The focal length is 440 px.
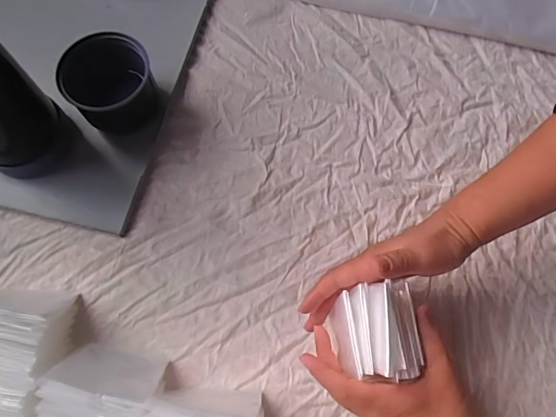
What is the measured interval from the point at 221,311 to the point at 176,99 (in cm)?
24.6

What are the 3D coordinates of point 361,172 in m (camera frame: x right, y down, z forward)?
(0.091, -0.039, 0.475)

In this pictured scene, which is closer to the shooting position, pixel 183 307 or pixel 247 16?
pixel 183 307

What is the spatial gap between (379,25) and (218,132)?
0.795ft

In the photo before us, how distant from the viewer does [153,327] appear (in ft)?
1.395

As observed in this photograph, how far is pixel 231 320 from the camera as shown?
42.6cm

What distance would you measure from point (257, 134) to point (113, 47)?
176 mm

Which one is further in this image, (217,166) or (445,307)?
(217,166)

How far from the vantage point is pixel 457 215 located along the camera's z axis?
1.118 feet

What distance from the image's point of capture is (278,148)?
1.595 ft

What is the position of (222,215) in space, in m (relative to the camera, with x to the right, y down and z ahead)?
(-0.059, 0.008, 0.463)

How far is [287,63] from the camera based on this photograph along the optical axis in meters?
0.525

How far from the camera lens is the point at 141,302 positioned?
431 mm

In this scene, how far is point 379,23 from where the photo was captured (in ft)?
1.770

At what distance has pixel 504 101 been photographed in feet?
1.654

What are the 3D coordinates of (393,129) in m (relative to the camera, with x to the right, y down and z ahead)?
(0.131, -0.090, 0.495)

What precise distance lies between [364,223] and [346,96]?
0.154 meters

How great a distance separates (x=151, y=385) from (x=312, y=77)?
37.0cm

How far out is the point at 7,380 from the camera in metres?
0.357

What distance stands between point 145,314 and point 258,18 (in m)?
0.375

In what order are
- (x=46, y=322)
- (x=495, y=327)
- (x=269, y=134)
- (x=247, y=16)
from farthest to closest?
(x=247, y=16) > (x=269, y=134) > (x=495, y=327) > (x=46, y=322)

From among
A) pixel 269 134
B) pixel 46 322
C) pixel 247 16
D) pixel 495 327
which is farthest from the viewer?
pixel 247 16
